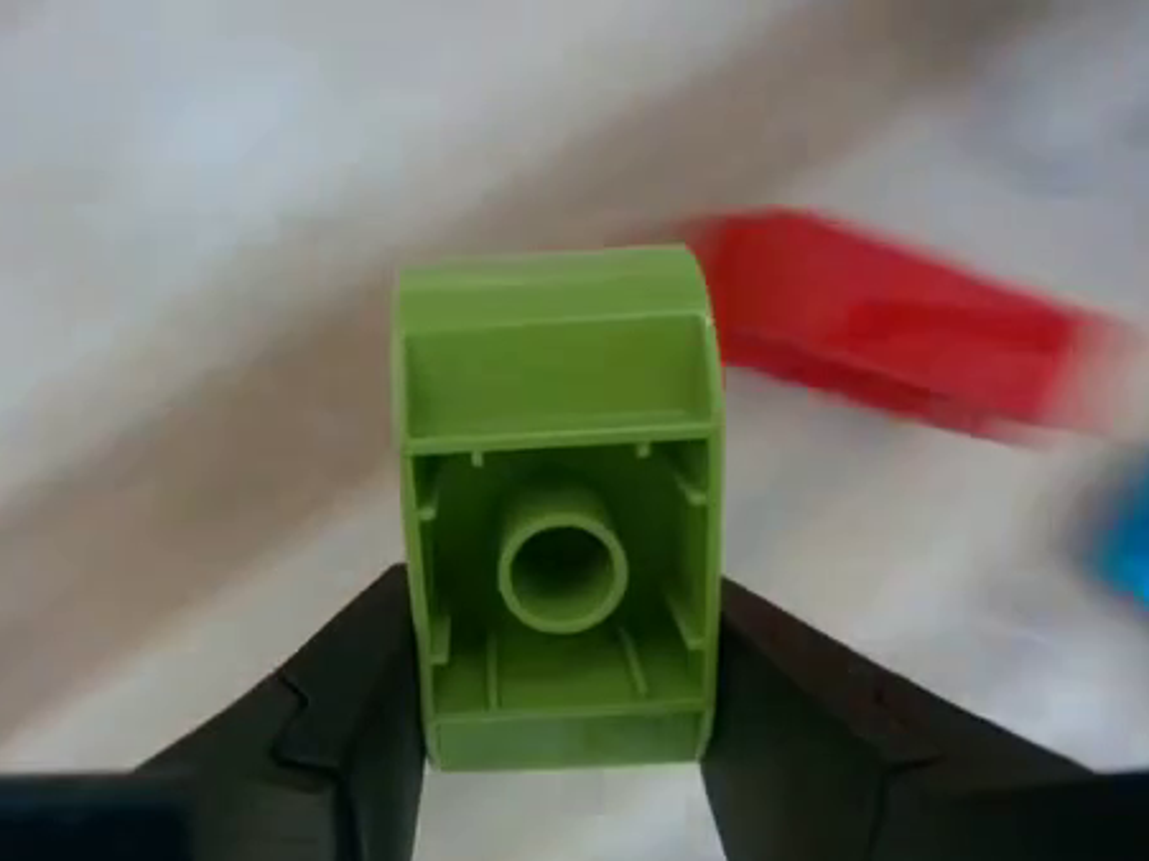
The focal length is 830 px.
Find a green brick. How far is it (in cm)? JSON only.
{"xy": [551, 347], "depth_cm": 8.1}
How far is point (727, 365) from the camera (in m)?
0.16
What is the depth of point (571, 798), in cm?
17.0
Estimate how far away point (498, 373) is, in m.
0.08
